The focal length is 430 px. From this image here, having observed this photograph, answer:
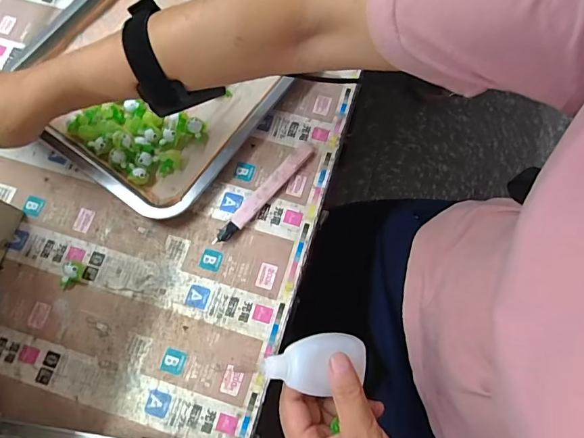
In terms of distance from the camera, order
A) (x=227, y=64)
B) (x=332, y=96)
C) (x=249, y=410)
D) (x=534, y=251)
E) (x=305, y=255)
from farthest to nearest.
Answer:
(x=332, y=96) > (x=305, y=255) > (x=249, y=410) > (x=227, y=64) > (x=534, y=251)

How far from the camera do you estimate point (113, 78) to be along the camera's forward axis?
1.046 ft

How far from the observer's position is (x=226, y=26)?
0.290 metres

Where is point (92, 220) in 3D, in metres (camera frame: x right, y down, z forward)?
(-0.197, 0.001, 0.421)

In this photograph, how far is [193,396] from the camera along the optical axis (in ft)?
1.205

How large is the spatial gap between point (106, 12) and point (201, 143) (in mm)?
203

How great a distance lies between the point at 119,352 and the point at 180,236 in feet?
0.381

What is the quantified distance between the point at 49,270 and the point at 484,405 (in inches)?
16.33

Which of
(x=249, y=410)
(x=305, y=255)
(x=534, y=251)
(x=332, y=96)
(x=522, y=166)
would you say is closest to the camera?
(x=534, y=251)

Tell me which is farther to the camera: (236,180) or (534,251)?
(236,180)

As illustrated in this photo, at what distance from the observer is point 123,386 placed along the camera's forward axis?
0.371 meters

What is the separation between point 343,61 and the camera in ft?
1.001

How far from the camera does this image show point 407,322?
47.2 cm

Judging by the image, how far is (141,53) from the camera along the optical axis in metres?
0.312

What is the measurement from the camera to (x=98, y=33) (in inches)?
19.21

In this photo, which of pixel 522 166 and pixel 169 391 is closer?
pixel 169 391

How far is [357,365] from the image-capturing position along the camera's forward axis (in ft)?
1.034

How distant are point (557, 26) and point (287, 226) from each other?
10.27 inches

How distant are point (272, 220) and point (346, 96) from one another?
155 mm

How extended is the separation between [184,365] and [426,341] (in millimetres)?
237

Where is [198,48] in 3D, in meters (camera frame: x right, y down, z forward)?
(-0.066, -0.120, 0.299)

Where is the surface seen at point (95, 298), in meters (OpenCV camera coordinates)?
(-0.182, 0.074, 0.396)

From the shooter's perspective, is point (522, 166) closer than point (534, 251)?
No
